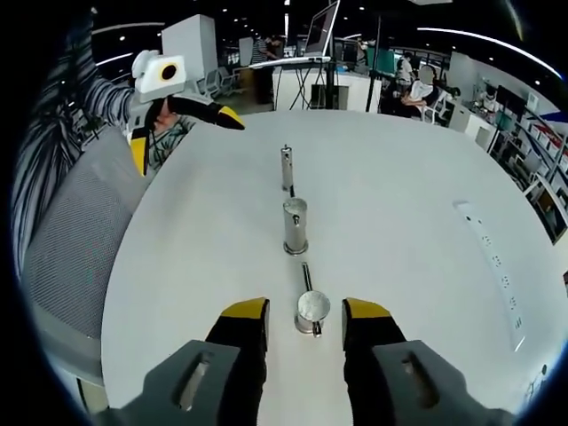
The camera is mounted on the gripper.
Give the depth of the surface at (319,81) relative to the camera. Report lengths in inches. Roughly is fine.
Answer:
roughly 61 inches
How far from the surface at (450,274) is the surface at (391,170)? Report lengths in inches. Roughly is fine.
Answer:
roughly 8 inches
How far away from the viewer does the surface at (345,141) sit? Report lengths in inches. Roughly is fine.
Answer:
roughly 15 inches
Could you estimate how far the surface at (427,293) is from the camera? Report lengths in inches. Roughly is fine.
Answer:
roughly 6 inches
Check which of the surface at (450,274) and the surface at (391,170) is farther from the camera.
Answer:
the surface at (391,170)
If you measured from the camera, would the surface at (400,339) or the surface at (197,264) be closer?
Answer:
the surface at (400,339)
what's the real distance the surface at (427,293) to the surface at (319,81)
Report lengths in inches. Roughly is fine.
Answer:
roughly 80 inches
